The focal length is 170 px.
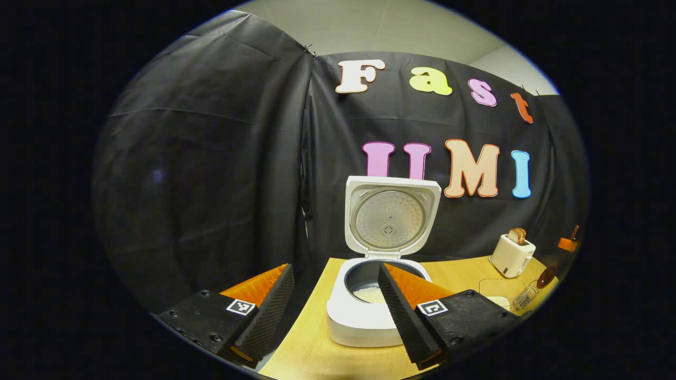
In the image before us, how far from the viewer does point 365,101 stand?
0.717 meters

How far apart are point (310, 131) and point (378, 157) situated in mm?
334

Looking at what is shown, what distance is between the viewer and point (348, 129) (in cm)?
75.0

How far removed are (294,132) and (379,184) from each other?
0.496 meters

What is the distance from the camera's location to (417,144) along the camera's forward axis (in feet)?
2.138

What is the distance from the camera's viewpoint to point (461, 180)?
0.605 meters

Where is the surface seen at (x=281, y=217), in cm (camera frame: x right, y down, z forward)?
(-22.6, 10.8, 65.2)

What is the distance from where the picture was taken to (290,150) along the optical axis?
66.0 centimetres

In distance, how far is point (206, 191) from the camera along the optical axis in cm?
36.9

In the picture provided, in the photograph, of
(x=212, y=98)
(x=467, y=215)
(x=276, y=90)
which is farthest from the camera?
(x=467, y=215)

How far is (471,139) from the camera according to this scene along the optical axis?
0.552 metres

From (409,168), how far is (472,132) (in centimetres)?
39.4

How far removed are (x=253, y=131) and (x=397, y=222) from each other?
0.553m

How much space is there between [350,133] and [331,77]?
42.6cm

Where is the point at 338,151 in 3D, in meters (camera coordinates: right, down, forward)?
(0.005, -0.220, 0.747)

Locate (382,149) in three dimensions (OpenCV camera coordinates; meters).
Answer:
(0.202, -0.227, 0.715)

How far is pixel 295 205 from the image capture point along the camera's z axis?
0.695m

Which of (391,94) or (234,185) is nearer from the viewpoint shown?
(234,185)

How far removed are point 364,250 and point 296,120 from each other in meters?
0.639

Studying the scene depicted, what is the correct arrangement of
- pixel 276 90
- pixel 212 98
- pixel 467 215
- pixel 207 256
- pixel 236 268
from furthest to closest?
1. pixel 467 215
2. pixel 276 90
3. pixel 236 268
4. pixel 207 256
5. pixel 212 98

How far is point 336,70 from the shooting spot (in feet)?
2.367

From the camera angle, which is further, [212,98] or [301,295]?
[301,295]

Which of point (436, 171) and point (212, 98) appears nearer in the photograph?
point (212, 98)
